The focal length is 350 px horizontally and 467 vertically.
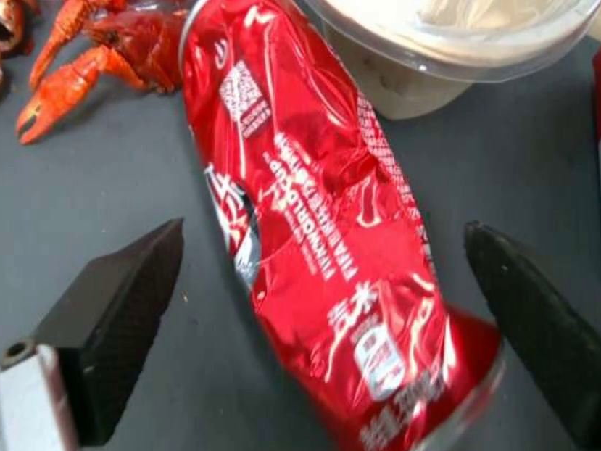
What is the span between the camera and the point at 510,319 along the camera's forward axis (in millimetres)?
102

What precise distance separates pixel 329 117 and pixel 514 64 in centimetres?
7.6

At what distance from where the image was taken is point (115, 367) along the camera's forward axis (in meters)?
0.08

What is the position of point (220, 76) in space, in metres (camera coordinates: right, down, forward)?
(-0.032, -0.044, 0.135)

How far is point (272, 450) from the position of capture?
126 mm

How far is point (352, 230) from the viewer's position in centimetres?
10.8

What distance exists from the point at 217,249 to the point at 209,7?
0.08 meters

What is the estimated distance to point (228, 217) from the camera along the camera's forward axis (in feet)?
0.41

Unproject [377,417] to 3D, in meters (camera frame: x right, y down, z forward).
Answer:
(0.021, 0.039, 0.097)

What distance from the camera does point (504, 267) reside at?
0.343ft

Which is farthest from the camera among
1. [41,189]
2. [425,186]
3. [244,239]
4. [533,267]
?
[425,186]

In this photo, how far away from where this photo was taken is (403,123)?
20.0cm

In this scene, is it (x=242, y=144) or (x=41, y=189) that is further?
(x=41, y=189)

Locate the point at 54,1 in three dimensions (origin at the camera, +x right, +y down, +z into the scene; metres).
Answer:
(-0.138, -0.094, 0.189)

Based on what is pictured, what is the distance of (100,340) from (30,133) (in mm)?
132

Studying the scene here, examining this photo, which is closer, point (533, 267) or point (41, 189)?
point (533, 267)

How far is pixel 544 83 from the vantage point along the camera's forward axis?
0.23m

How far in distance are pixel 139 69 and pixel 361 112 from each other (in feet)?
0.38

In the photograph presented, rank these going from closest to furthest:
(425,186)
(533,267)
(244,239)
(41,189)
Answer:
(533,267) < (244,239) < (41,189) < (425,186)

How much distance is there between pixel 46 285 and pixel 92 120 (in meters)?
0.07

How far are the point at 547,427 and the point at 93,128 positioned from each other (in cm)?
22.4

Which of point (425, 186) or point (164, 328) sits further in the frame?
point (425, 186)

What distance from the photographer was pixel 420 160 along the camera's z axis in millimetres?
190
